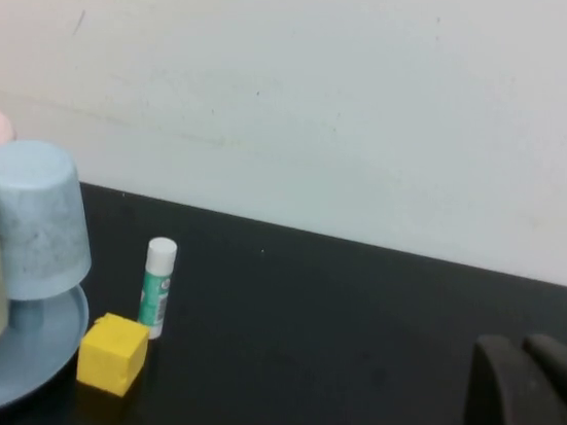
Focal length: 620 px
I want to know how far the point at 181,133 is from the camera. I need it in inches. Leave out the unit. 22.6
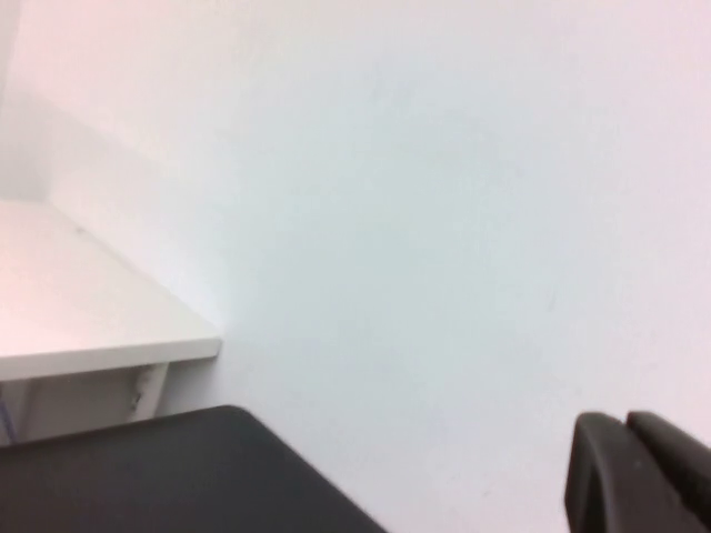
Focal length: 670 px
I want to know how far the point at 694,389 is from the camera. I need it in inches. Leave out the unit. 22.7
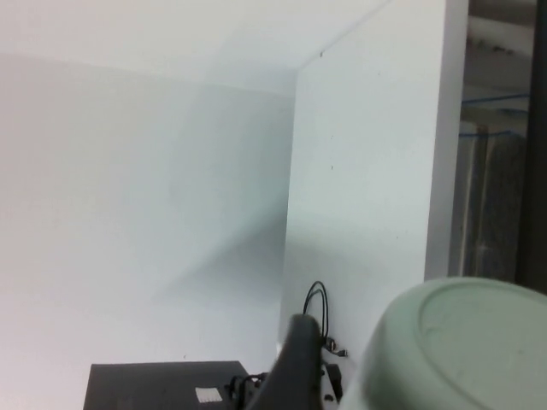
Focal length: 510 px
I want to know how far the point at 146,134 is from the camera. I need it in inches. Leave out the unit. 42.4
